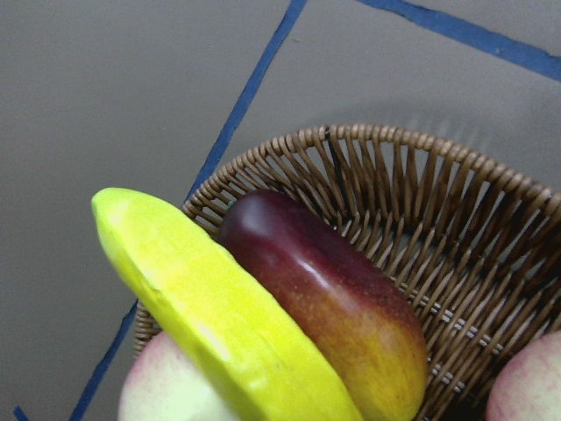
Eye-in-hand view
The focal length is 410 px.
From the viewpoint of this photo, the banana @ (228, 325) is 136 mm away.
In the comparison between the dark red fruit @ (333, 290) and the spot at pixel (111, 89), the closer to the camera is the dark red fruit @ (333, 290).
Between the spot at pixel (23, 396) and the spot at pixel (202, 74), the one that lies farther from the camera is the spot at pixel (23, 396).
